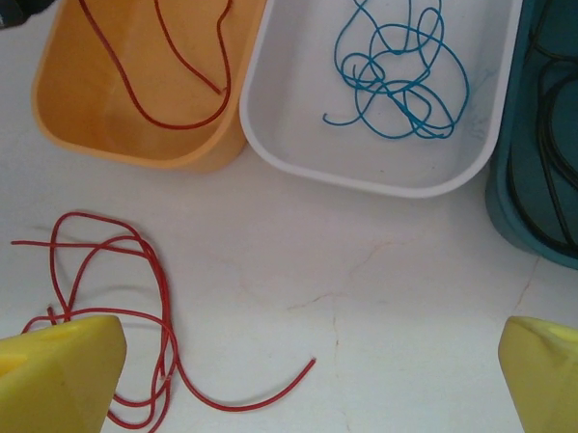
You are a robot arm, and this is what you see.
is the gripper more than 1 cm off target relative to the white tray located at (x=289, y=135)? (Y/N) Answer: Y
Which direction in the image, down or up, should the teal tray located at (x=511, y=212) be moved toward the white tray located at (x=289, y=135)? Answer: up
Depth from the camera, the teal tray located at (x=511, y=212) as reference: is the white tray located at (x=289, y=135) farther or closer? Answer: farther
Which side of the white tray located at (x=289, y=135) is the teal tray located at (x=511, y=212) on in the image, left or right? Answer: right
